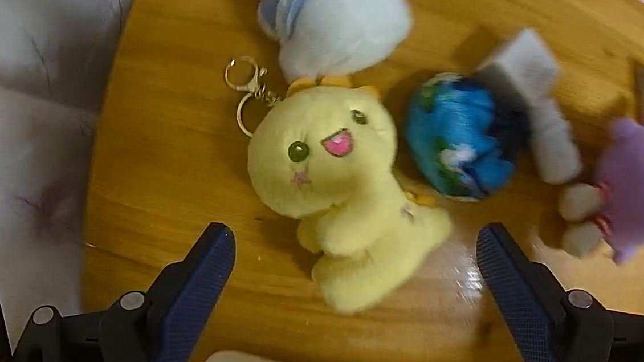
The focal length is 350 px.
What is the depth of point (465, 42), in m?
0.228
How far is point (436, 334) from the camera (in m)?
0.211
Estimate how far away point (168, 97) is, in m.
0.187
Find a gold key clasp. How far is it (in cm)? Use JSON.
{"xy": [249, 95], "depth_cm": 20.0}
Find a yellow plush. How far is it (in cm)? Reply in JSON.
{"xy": [340, 186], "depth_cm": 16.3}
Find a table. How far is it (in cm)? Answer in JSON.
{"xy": [169, 106], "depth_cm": 18.7}
